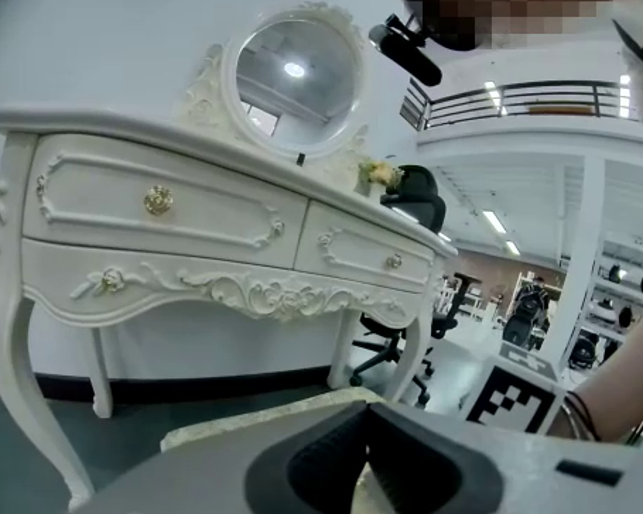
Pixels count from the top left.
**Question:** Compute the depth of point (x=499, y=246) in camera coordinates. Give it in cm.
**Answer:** 454.1 centimeters

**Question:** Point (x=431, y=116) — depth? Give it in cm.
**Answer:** 311.5 centimeters

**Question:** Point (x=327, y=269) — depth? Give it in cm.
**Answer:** 38.6 centimeters

